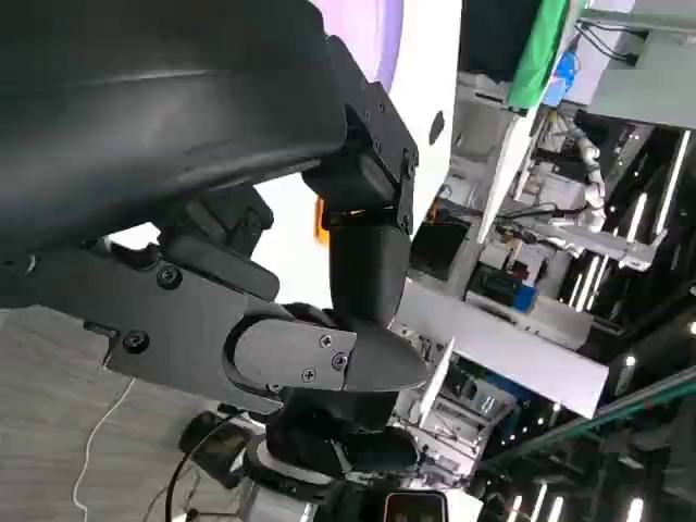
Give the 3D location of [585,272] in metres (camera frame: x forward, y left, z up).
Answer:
(4.549, -2.475, -0.104)

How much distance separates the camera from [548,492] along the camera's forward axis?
4.126 metres

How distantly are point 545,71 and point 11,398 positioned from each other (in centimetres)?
144.0

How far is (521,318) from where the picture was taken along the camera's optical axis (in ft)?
15.152

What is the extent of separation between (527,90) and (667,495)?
328.0cm

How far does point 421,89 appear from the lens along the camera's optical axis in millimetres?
584

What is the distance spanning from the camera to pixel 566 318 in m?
4.488

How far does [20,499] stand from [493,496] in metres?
4.338

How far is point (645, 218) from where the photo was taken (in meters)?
4.231

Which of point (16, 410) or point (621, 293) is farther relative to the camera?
point (621, 293)

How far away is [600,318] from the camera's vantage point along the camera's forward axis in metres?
4.383

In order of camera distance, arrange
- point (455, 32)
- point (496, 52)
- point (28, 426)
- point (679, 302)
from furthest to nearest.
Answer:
point (679, 302) → point (28, 426) → point (496, 52) → point (455, 32)

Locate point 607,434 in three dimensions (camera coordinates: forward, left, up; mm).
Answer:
(3788, -2267, -1543)

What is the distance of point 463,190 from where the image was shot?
2.549 m

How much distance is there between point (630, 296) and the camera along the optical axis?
4292mm

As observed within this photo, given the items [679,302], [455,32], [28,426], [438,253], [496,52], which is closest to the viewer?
[455,32]

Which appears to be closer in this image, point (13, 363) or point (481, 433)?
point (13, 363)

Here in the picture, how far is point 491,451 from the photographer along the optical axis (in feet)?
14.739

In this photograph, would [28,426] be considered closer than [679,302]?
Yes

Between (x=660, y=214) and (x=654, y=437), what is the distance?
204.3 cm

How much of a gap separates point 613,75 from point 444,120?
0.862 meters

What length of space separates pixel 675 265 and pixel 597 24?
3393mm

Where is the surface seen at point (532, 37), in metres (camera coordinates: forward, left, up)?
(0.844, -0.355, 0.450)
